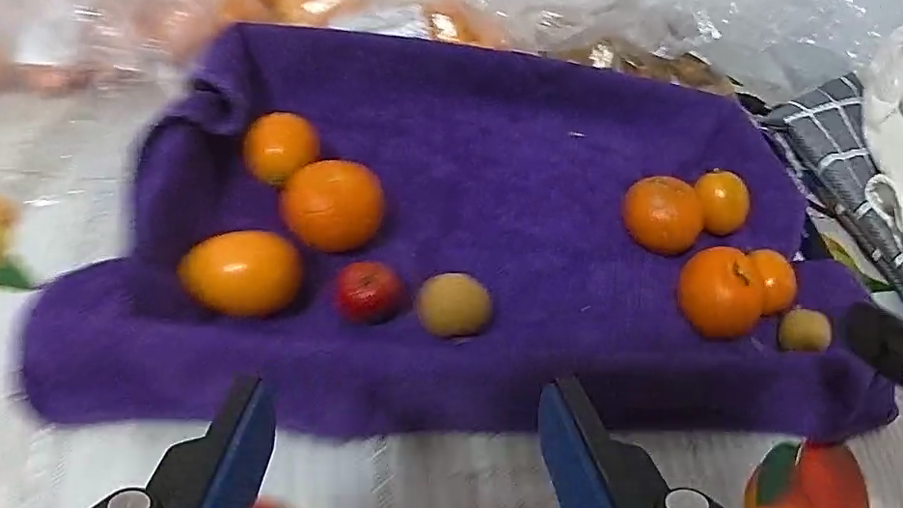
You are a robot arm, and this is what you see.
The small red fruit located at (367, 293) is at a depth of 0.216 m.
Between the purple towel and the small tan fruit located at (452, 303), the object deeper in the scene is the purple towel.
Side to side, the width of the small red fruit located at (367, 293) is about 0.027 m.
The depth of the small yellowish fruit located at (803, 329) is 0.232 m.
The straight-line distance between the purple towel located at (513, 138) and the small tan fruit located at (452, 303) is 0.143 m.
